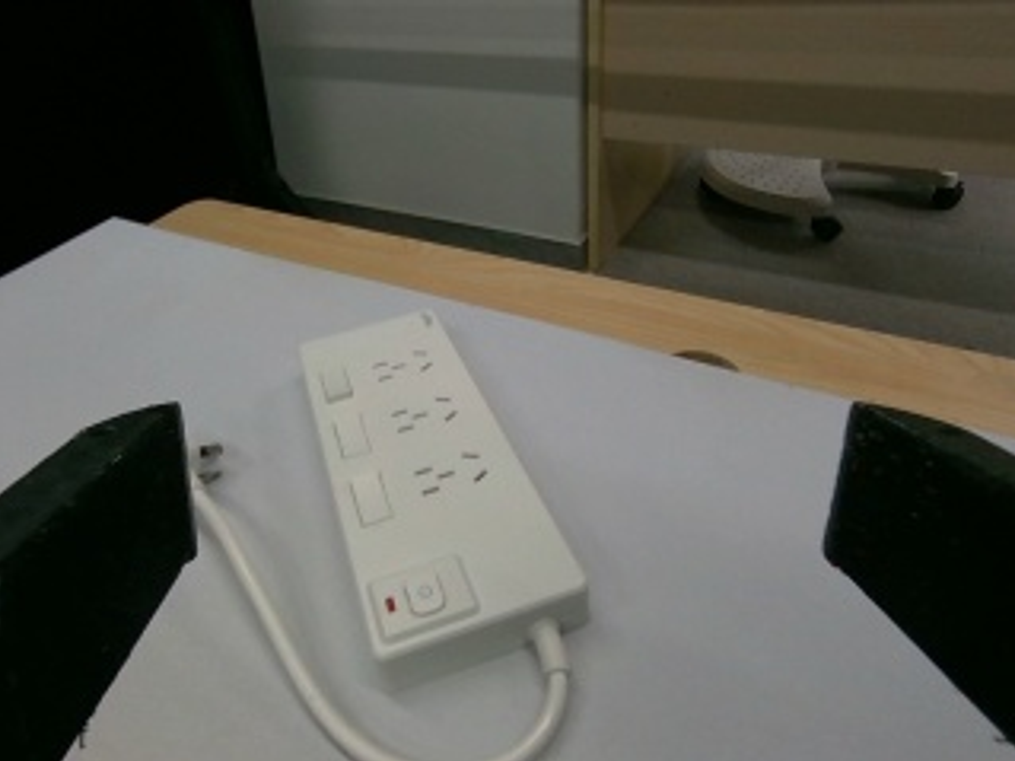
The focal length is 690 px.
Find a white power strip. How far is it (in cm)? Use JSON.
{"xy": [466, 568], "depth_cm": 27.4}
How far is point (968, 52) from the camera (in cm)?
109.2
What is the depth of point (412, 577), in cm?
27.2
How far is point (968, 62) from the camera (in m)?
1.10
